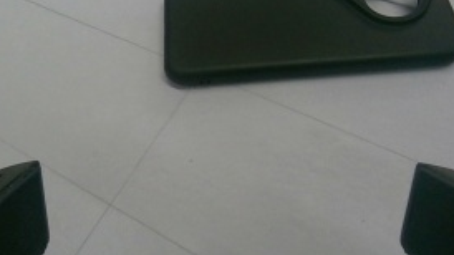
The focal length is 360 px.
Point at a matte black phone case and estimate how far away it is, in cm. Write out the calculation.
Pixel: (277, 24)
Edge pixels: (165, 32), (450, 8)
Size in pixels = √((450 − 165)² + (32 − 8)²) = 286 px
Actual size ≈ 16.3 cm
Depth = focal length × actual size ÷ size in pixels = 360 × 16.3 ÷ 286 = 20.5 cm
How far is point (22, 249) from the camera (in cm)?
8.0
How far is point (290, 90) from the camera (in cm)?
20.1
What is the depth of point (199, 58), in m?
0.20
